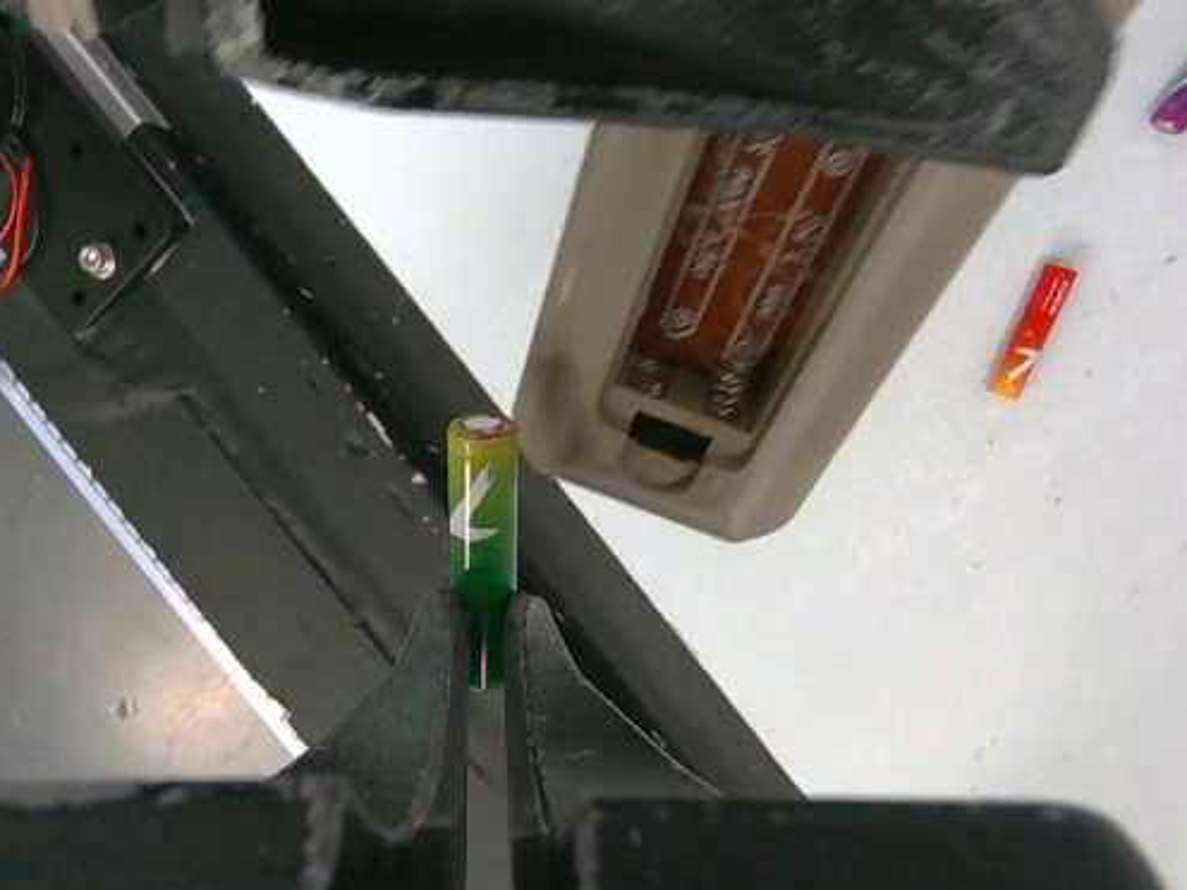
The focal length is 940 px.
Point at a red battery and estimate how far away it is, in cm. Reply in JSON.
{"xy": [1054, 283], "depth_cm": 29.0}
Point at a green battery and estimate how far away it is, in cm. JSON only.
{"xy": [479, 443], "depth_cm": 13.6}
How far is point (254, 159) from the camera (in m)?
0.37
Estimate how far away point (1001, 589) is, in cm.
32.4
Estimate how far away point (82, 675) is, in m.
0.43
